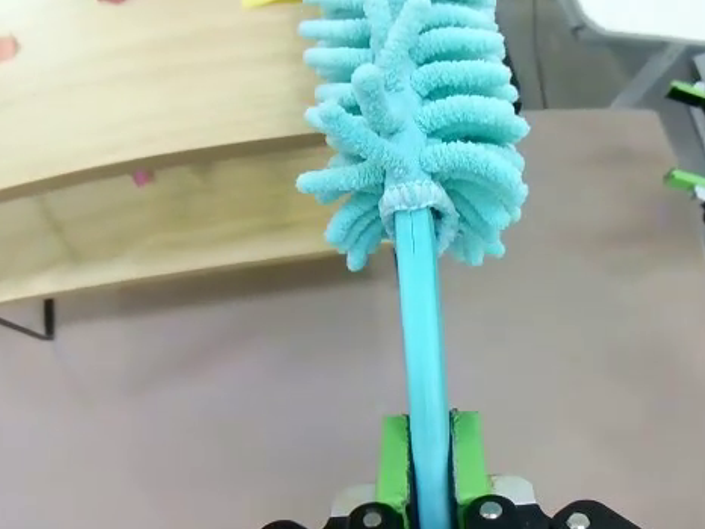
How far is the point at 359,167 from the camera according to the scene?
0.141m

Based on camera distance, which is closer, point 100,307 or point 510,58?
point 100,307

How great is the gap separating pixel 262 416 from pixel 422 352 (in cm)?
44.2

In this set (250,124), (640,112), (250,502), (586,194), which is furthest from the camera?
(640,112)

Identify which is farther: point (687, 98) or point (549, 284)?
point (549, 284)

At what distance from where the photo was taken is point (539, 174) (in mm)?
635

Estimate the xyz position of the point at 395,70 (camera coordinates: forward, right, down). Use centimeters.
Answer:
(13.5, 1.1, -5.0)

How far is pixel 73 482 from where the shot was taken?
499mm

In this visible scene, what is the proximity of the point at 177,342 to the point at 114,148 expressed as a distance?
1.134 ft

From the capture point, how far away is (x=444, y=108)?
0.439 feet

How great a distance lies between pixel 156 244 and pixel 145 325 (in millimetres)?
174

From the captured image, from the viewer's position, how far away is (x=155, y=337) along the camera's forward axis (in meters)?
0.551

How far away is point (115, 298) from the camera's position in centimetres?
56.1

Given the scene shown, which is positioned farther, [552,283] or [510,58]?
[510,58]

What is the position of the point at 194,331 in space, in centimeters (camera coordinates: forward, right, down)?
(55.6, -16.5, 6.9)

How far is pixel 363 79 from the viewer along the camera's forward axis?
130 millimetres

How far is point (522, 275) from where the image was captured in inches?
23.44

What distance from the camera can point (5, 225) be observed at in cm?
41.1

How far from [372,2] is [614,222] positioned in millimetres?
573

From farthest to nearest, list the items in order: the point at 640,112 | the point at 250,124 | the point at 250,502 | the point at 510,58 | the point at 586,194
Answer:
the point at 510,58, the point at 640,112, the point at 586,194, the point at 250,502, the point at 250,124

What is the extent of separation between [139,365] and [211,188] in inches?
8.96

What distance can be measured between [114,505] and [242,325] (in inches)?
9.36

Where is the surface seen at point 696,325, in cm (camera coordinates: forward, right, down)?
(59.3, 43.0, 7.4)
